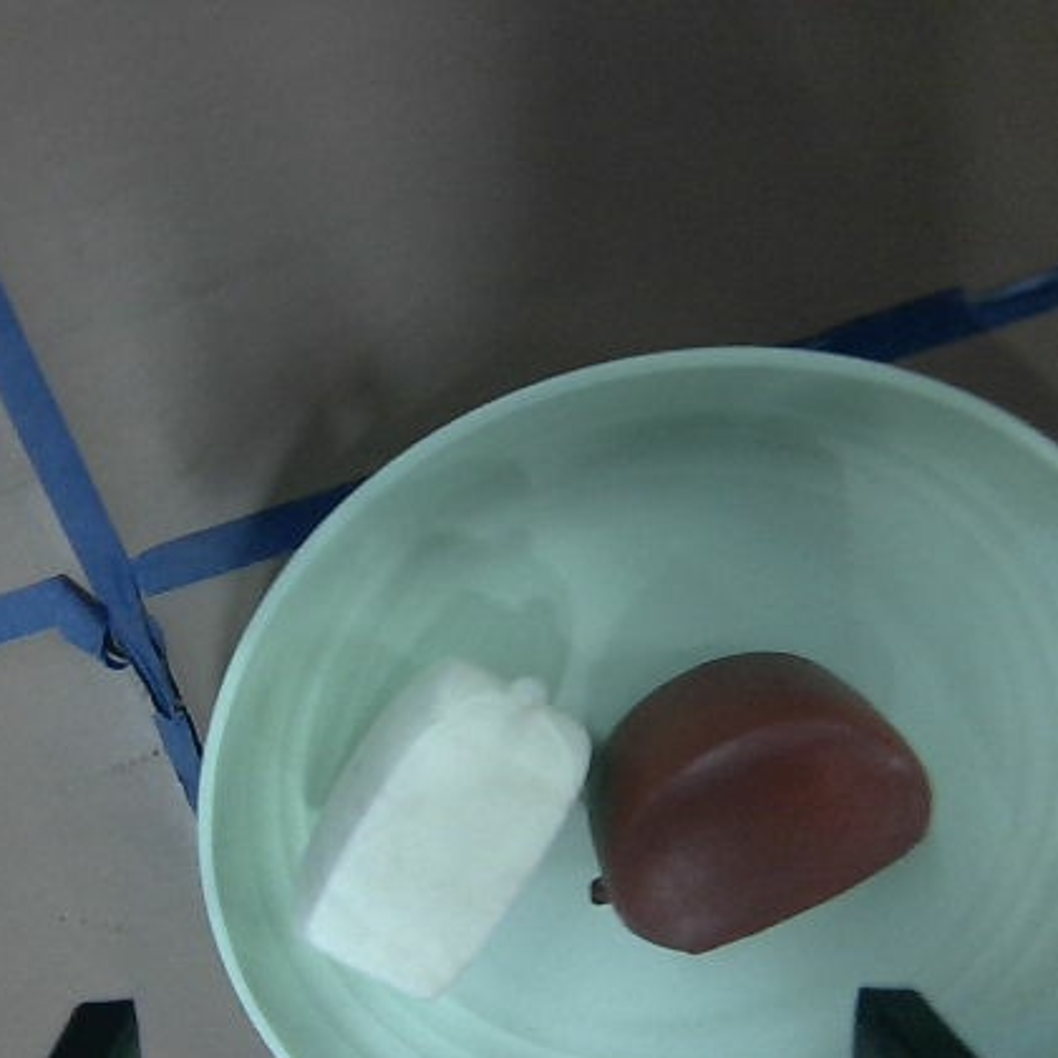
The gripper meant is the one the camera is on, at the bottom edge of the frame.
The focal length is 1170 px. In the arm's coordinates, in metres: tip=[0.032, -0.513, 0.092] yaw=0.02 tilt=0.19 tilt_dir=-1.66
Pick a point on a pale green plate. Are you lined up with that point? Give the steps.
Pale green plate: pixel (628, 522)
Going straight down, the gripper lands at: (473, 849)
Offset right in the image ≈ 0.032 m
Offset up in the image ≈ 0.049 m
Image right, in the arm's axes = (cos(yaw), sin(yaw)) = (cos(0.02), sin(0.02)) = (1.000, 0.020)
Image up, in the arm's axes = (-sin(yaw), cos(yaw)) = (-0.020, 1.000)
Move = offset right * image right + offset up * image up = 0.032 * (1.000, 0.020) + 0.049 * (-0.020, 1.000) = (0.031, 0.050) m
New position = tip + move = (0.032, -0.513) + (0.031, 0.050) = (0.063, -0.463) m
Distance to move = sqrt(0.031^2 + 0.050^2) = 0.059 m
Lined up (within 0.02 m)? 0.059 >= 0.02, so no
